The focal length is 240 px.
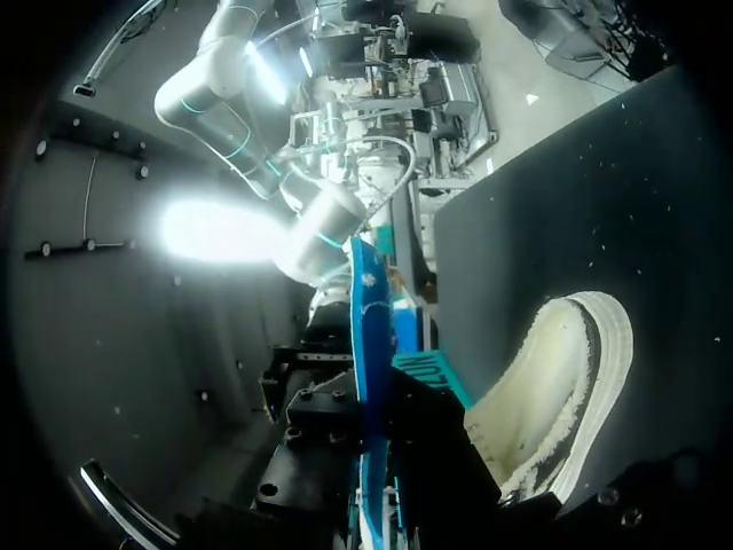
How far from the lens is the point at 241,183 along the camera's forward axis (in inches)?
129.42

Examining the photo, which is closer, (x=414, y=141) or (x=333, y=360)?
(x=333, y=360)

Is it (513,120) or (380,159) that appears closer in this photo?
(513,120)

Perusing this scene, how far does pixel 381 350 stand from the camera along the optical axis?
8.5 centimetres

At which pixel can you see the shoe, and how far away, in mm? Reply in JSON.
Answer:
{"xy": [561, 402], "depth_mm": 97}

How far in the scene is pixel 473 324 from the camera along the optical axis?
0.399m

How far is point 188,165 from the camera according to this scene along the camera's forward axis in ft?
6.744

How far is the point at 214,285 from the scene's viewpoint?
9.059 feet

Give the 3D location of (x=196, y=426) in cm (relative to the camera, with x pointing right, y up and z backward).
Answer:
(-225.9, -183.6, -204.4)

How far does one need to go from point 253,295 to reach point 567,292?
4.349 m

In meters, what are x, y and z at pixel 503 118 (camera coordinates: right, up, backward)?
(0.836, 1.058, -1.130)

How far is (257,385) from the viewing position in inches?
142.63

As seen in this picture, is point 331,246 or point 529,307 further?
point 331,246

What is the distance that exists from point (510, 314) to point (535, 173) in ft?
0.558

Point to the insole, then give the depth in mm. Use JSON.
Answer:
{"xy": [369, 378], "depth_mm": 81}

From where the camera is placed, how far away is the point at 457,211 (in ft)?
1.428

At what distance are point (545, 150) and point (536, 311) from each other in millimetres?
158

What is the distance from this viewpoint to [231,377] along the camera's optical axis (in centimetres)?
289.7

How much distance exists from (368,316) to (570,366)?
0.127 meters
